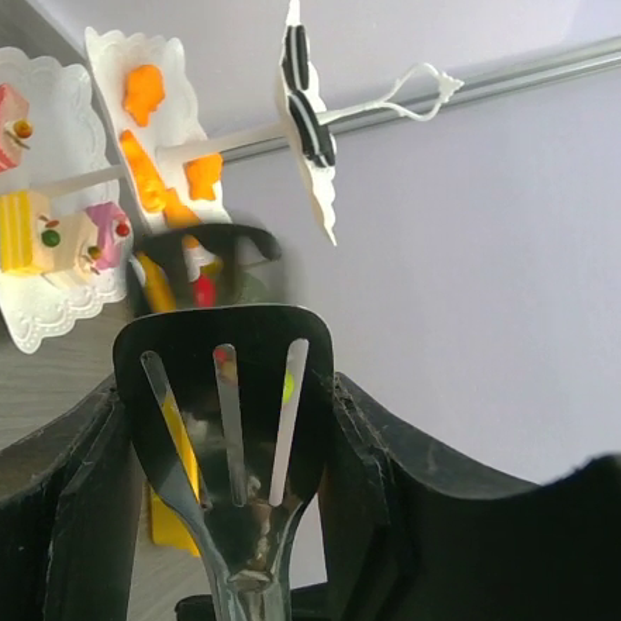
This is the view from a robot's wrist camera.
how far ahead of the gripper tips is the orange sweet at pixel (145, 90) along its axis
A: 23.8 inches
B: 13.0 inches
B
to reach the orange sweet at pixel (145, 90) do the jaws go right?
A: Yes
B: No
B
